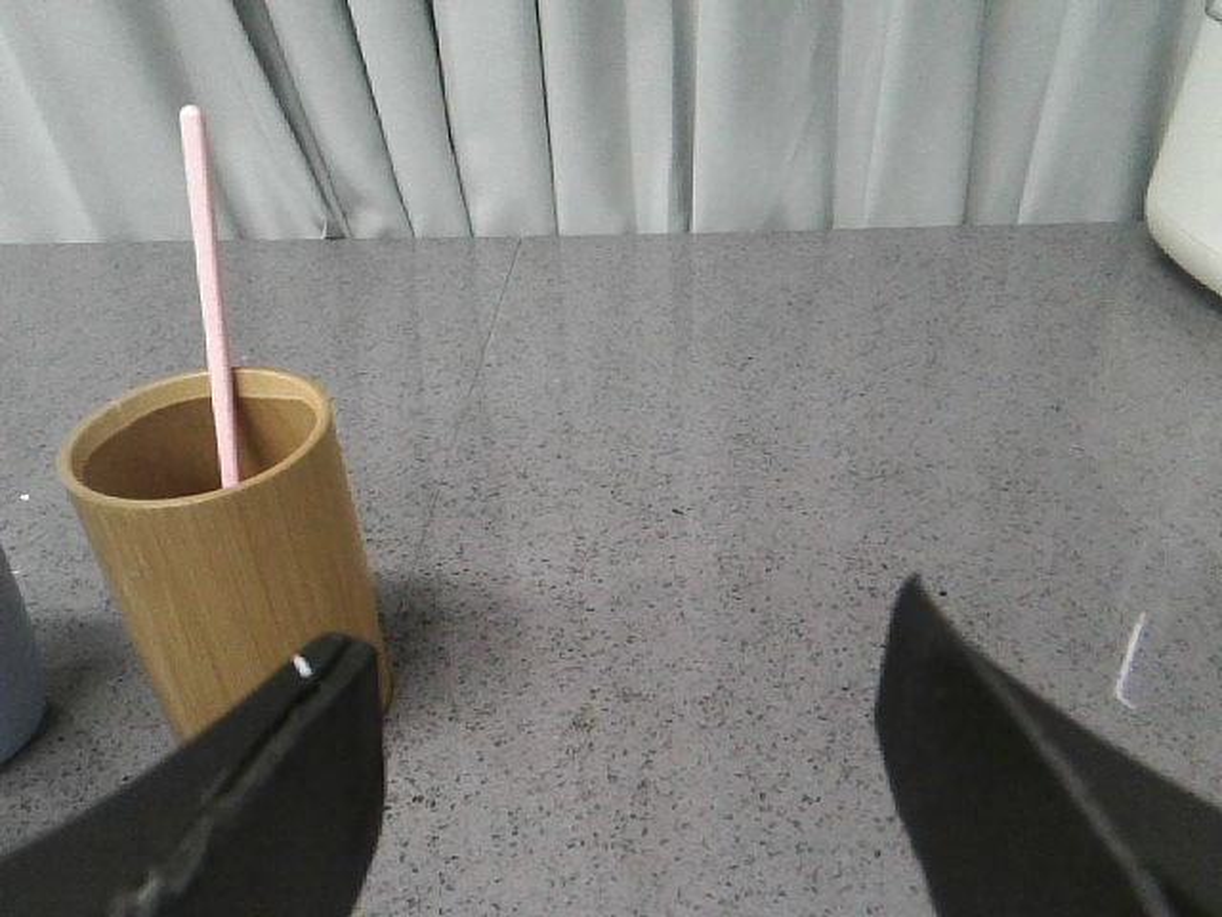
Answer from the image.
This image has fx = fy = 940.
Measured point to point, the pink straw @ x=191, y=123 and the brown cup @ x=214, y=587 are 15 centimeters apart.
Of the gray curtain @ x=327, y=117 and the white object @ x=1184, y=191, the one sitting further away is the gray curtain.
